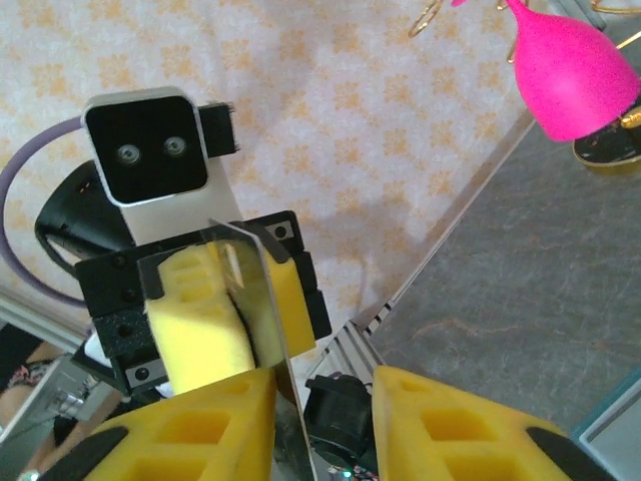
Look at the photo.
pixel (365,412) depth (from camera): 0.431m
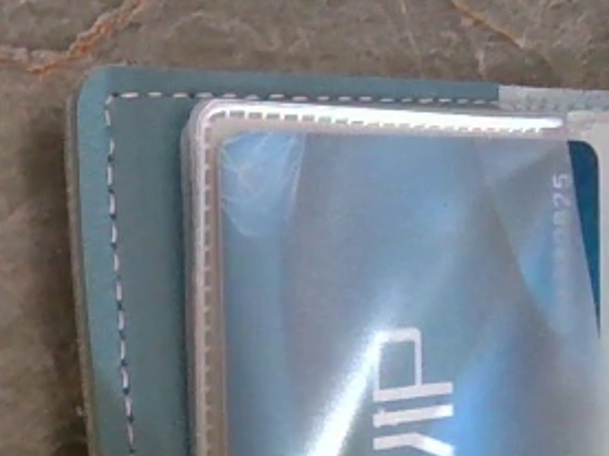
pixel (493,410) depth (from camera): 0.107m
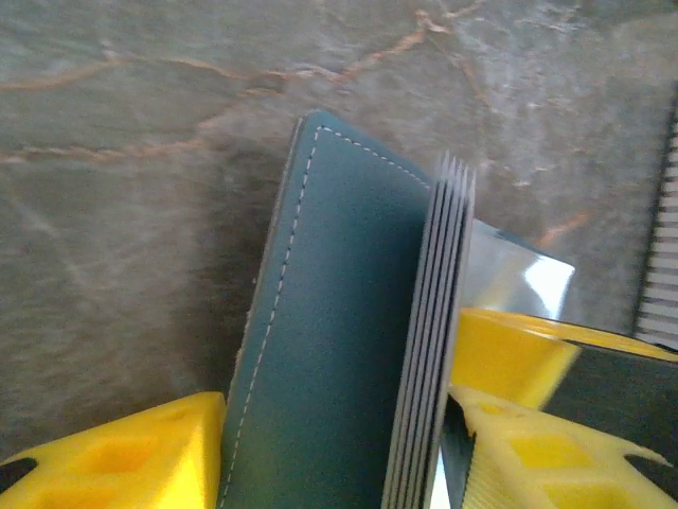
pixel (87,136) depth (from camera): 0.076m
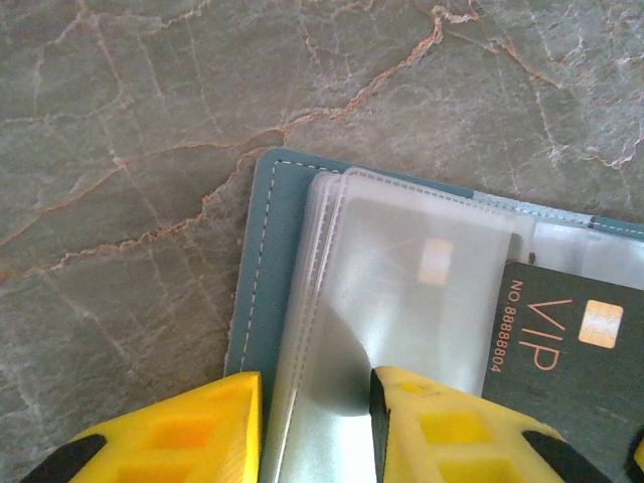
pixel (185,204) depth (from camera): 0.090m
